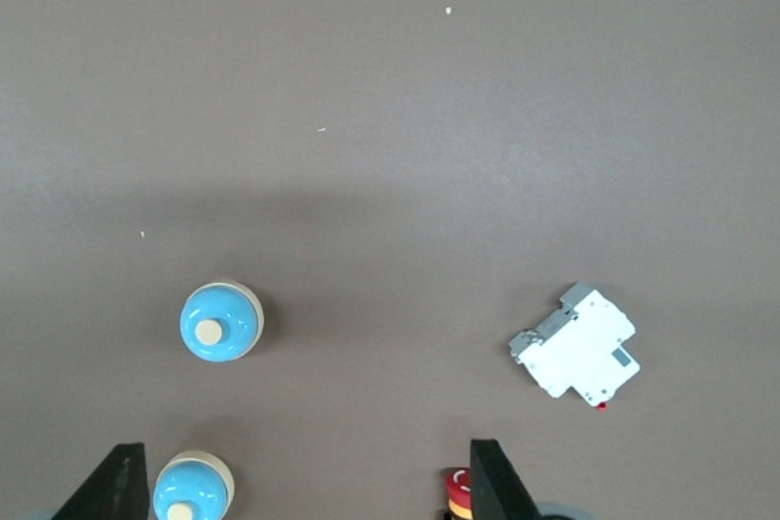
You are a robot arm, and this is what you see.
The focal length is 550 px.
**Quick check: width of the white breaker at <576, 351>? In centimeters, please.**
7.8

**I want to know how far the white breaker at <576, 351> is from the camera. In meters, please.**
0.392

